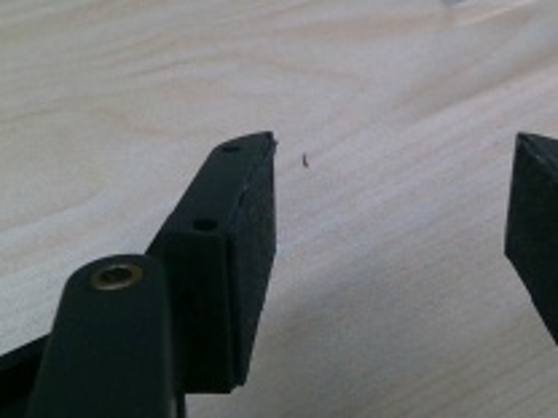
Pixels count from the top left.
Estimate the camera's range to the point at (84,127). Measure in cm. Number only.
15.0
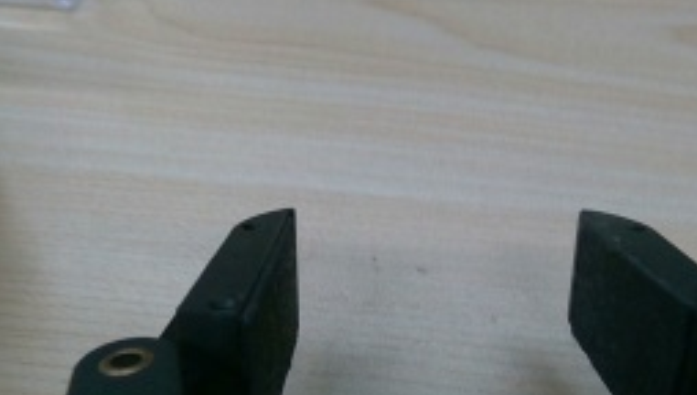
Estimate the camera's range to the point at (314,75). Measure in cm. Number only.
16.0
